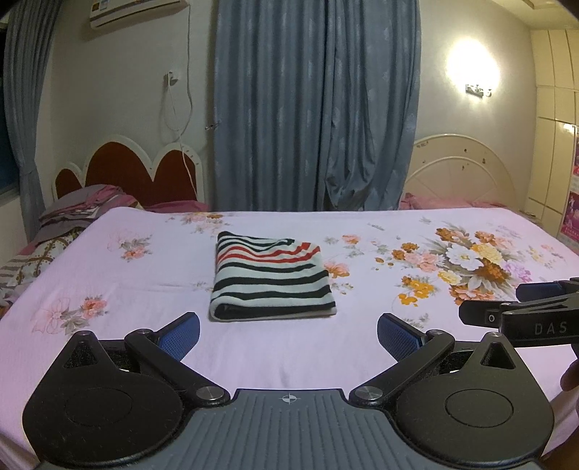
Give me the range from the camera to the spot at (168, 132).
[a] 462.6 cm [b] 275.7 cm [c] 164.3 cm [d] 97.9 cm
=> c
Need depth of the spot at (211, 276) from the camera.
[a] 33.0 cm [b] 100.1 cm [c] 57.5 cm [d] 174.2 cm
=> c
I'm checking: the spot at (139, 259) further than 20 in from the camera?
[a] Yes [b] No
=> a
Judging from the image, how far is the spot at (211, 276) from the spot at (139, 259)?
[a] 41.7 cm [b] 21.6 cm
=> b
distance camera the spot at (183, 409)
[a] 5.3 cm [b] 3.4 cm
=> a
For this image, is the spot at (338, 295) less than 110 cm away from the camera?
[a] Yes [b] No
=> a
